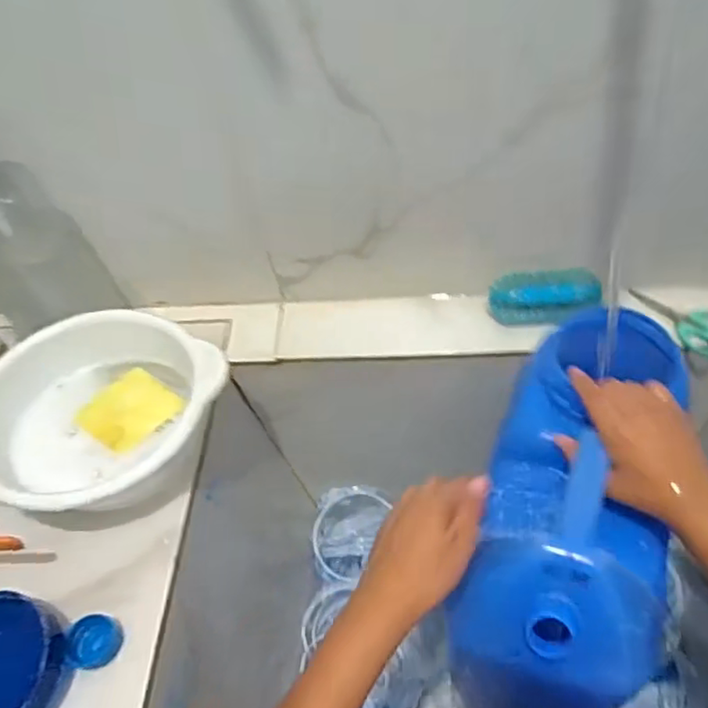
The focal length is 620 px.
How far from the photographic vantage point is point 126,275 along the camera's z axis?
0.738 meters

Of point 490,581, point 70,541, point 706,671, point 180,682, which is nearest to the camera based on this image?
point 490,581

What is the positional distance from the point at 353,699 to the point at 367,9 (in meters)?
0.492

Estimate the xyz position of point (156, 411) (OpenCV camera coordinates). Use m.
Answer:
(-0.181, 0.059, 0.637)

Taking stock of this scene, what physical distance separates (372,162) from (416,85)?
80 millimetres

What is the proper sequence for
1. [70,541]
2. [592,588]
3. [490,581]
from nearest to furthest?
[592,588] → [490,581] → [70,541]

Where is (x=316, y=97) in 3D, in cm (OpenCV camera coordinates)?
(-2.4, -21.0, 54.9)

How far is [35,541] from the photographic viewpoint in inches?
23.80

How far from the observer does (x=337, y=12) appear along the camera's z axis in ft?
1.667

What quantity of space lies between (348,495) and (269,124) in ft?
1.667

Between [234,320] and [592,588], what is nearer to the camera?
[592,588]

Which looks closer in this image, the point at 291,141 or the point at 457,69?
the point at 457,69

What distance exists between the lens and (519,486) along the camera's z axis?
0.505 metres

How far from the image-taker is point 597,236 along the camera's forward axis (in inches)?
26.09

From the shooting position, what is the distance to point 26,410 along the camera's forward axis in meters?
0.647

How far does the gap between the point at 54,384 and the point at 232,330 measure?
177 millimetres

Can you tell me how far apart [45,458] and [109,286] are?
7.53 inches

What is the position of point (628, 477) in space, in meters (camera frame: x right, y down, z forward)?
(0.207, 0.093, 0.426)

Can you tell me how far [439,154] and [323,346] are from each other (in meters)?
0.258

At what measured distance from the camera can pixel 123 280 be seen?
2.423 feet

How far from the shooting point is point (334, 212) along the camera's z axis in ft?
2.081

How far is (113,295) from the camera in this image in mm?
711

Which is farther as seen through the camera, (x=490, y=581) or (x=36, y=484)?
(x=36, y=484)
